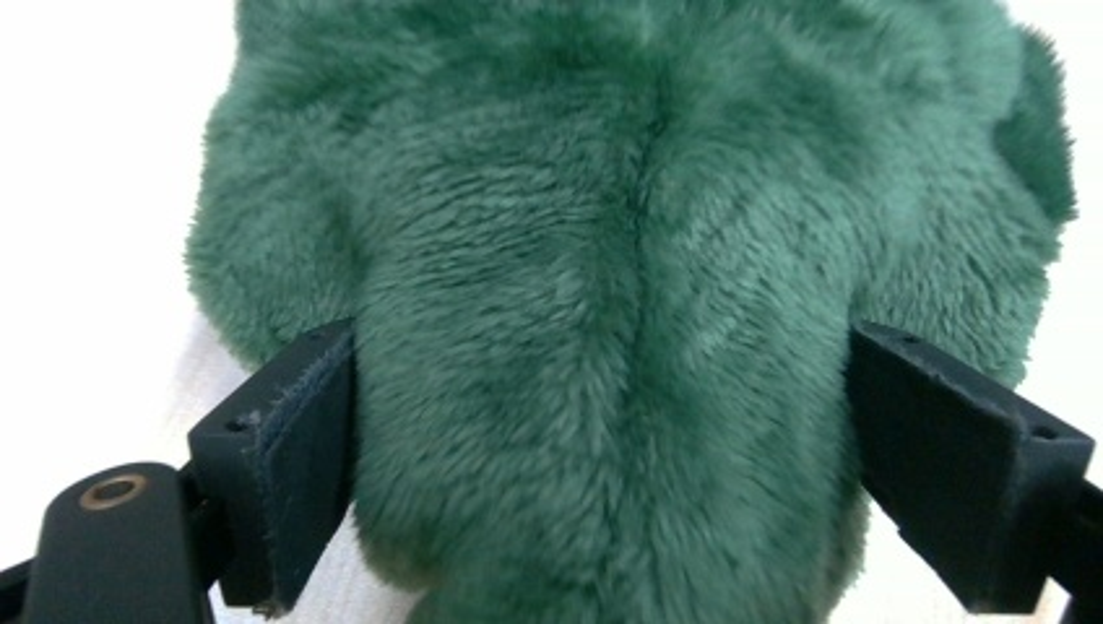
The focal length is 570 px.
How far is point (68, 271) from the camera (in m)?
0.130
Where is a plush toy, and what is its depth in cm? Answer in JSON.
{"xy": [623, 261], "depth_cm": 8.0}
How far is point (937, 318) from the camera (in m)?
0.091
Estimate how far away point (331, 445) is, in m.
0.078
